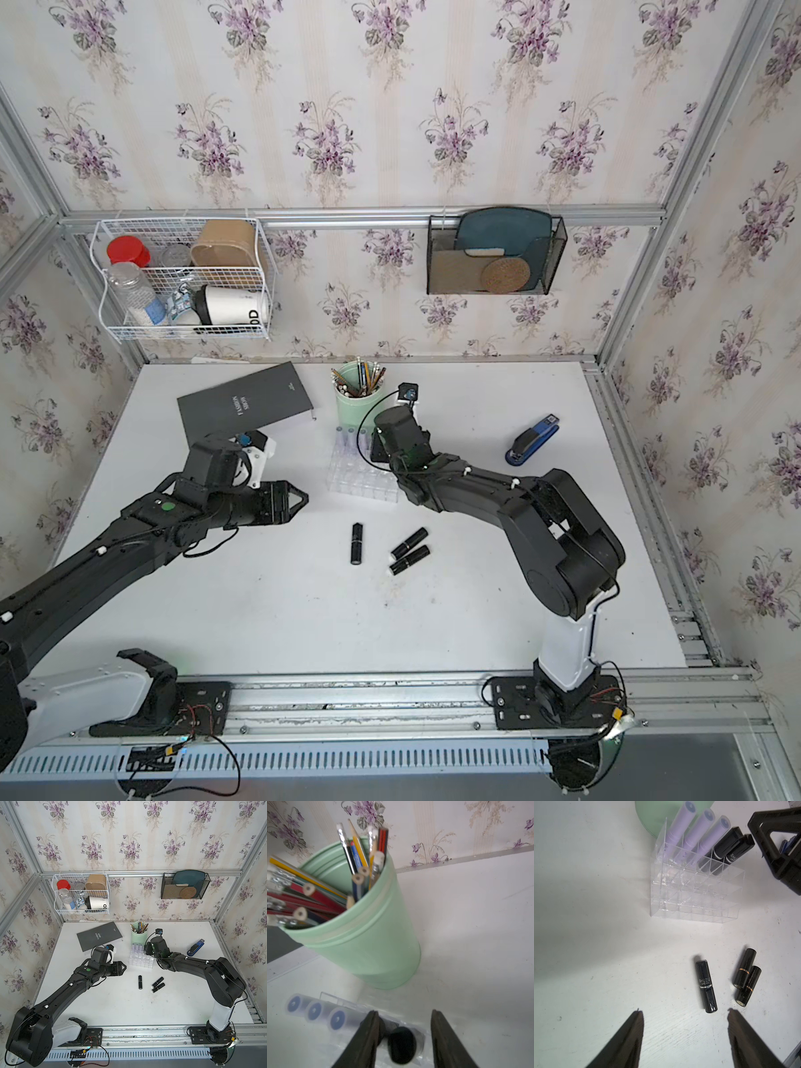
From the end effector fingertips to the organizer near 695,898 it is 202 mm.
